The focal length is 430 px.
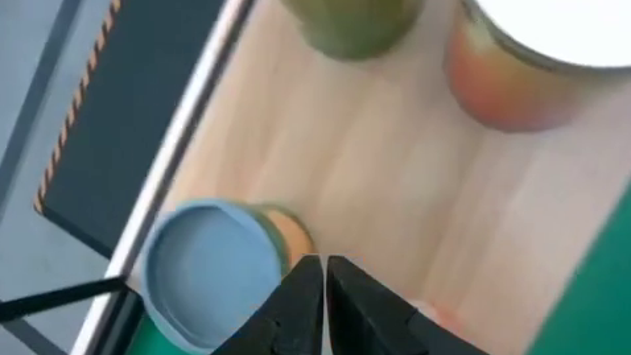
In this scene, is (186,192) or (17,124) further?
(17,124)

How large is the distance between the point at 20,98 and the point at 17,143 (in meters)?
0.151

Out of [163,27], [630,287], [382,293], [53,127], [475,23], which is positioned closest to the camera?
[382,293]

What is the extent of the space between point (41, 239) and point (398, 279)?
1.464m

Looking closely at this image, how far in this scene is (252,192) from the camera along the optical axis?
22.7cm

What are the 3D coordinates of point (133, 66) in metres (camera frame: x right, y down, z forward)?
(-0.518, -0.315, 1.196)

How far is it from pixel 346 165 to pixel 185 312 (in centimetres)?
10.3

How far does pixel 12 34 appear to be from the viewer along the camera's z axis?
1.392 m

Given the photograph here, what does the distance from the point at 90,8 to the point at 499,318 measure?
58.92 inches

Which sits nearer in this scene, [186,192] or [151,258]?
[151,258]

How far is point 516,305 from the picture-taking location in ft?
0.638

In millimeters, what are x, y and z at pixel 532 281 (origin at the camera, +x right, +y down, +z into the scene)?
(96, 46, 194)

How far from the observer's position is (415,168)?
208 mm

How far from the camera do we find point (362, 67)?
217mm

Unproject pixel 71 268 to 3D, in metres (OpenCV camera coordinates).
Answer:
(-0.771, 0.288, 1.282)

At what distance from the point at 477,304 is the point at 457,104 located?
3.64 inches

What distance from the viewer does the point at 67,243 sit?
129.4 centimetres

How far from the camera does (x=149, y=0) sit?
1.184 metres

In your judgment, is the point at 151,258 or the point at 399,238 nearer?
the point at 151,258

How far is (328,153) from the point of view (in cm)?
21.9

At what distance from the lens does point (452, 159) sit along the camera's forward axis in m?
0.205

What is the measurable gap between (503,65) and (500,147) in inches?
3.15

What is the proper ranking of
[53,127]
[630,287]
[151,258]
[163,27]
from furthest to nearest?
[53,127] > [163,27] > [630,287] > [151,258]
